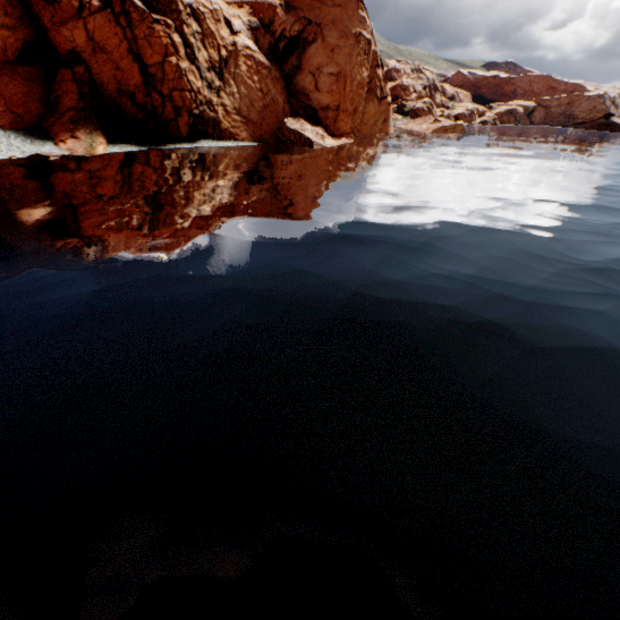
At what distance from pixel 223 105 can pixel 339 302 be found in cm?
3775

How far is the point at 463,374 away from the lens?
969 cm

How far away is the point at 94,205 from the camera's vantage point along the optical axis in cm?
1988

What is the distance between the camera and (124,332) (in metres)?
10.5

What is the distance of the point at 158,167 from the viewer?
28.8 m

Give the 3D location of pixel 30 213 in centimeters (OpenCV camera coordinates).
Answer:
(-1441, -501, 1840)

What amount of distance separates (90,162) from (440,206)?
2763 centimetres

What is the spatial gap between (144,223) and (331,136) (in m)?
38.9

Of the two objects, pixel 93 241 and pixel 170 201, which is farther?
pixel 170 201

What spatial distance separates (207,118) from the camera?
128 ft

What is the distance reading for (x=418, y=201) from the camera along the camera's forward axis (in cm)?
2387

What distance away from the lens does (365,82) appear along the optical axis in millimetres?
48271

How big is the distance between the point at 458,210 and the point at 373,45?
39437mm

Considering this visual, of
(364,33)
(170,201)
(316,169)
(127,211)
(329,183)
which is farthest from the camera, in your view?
(364,33)

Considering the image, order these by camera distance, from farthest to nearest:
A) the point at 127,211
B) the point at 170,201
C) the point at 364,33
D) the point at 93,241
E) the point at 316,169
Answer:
1. the point at 364,33
2. the point at 316,169
3. the point at 170,201
4. the point at 127,211
5. the point at 93,241

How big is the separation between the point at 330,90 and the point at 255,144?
14388mm

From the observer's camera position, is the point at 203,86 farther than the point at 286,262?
Yes

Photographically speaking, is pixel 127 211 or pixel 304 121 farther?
pixel 304 121

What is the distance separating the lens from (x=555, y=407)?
8870mm

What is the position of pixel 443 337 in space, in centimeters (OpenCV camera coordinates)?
(403, 78, 1102)

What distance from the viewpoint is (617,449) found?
7934 mm

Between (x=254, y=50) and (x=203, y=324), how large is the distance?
143 ft

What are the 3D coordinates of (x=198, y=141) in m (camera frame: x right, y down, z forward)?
(-12.35, -18.86, 39.21)
